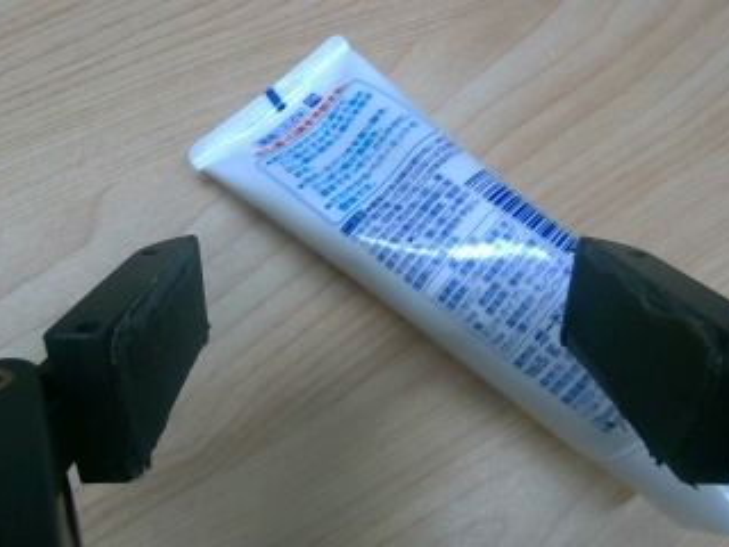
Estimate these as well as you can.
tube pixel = <436, 249>
